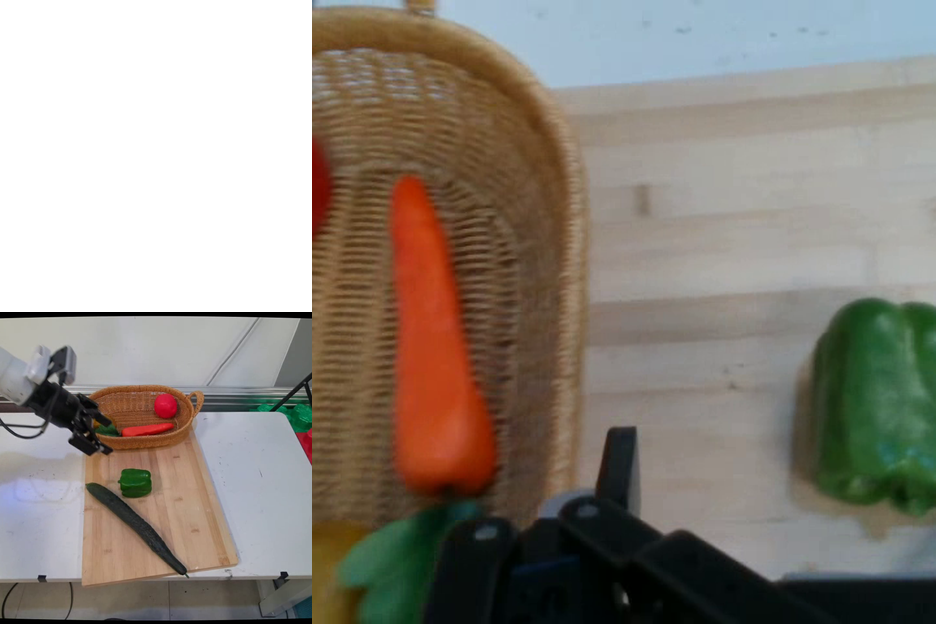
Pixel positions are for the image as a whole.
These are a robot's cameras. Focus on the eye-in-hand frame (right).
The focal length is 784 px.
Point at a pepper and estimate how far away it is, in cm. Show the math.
Position in the image: (901, 403)
Opposite edges: (891, 503), (912, 303)
Size in pixels = sqrt((912 - 891)**2 + (503 - 303)**2) = 201 px
Physical size ~ 8.3 cm
Depth = focal length * physical size / size in pixels = 784 * 8.3 / 201 = 32.4 cm
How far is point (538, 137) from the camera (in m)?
0.368
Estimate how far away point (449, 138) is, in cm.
41.7
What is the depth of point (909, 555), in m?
0.334
